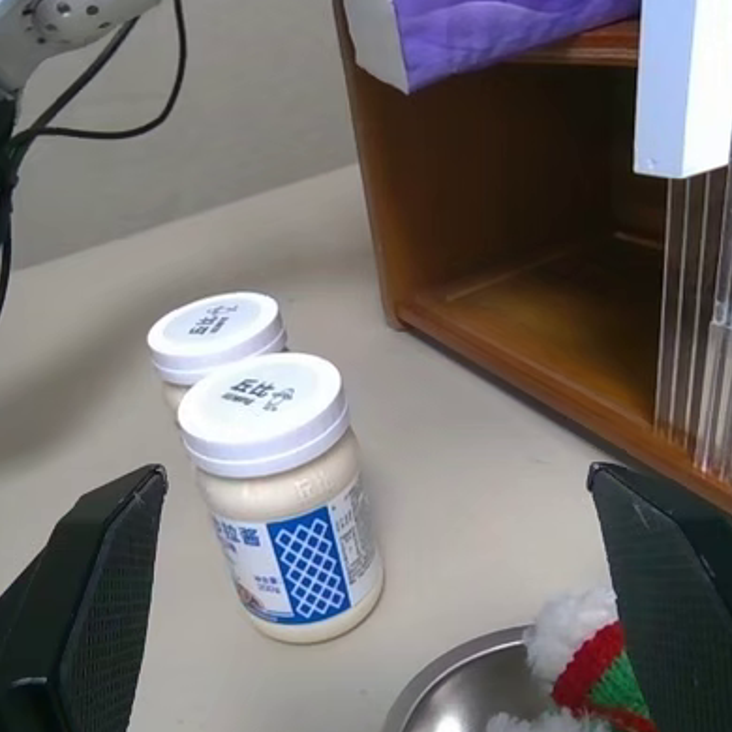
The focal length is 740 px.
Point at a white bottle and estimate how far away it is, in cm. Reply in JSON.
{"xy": [265, 425], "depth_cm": 23.7}
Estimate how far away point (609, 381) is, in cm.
33.6
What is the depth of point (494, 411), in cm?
37.7
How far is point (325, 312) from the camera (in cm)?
50.9
